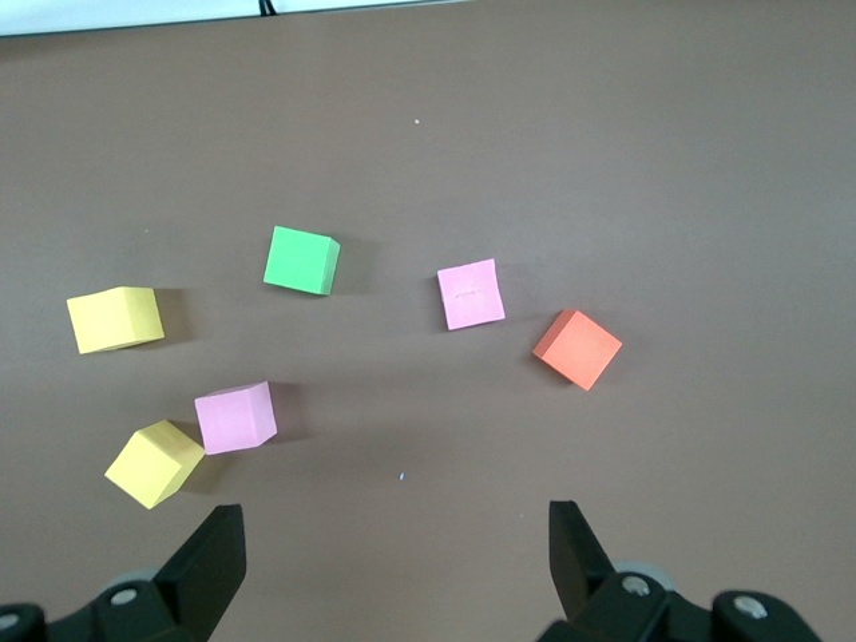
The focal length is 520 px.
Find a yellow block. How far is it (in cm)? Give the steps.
Location: (158, 458)
Endpoints: (128, 442), (182, 483)
Apparent span = √((182 - 128)² + (483 - 442)²) = 68 px
True span ≈ 7.1 cm
Distance from the camera = focal length × true span / apparent span = 520 × 7.1 / 68 = 54.3 cm
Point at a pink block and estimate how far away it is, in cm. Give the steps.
Location: (468, 286)
Endpoints: (465, 265), (477, 324)
Apparent span = √((477 - 465)² + (324 - 265)²) = 60 px
True span ≈ 6.2 cm
Distance from the camera = focal length × true span / apparent span = 520 × 6.2 / 60 = 53.7 cm
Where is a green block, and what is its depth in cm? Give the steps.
Location: (301, 260)
Endpoints: (296, 290), (308, 233)
Apparent span = √((308 - 296)² + (290 - 233)²) = 58 px
True span ≈ 6.0 cm
Distance from the camera = focal length × true span / apparent span = 520 × 6.0 / 58 = 53.8 cm
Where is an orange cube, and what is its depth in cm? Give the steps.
Location: (578, 348)
Endpoints: (550, 328), (605, 368)
Apparent span = √((605 - 550)² + (368 - 328)²) = 68 px
True span ≈ 7.0 cm
Distance from the camera = focal length × true span / apparent span = 520 × 7.0 / 68 = 53.5 cm
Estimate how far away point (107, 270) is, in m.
0.60
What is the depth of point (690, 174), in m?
0.58
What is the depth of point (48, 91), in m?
0.60
